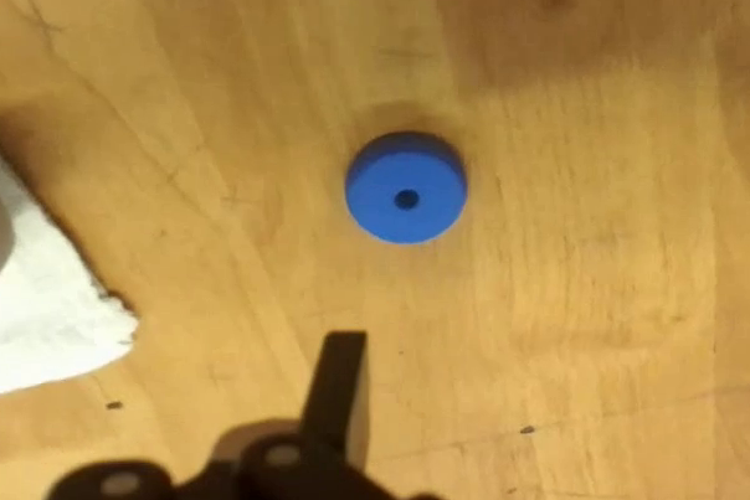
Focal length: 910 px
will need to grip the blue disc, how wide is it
1.4 inches.
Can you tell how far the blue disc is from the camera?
10.7 inches.
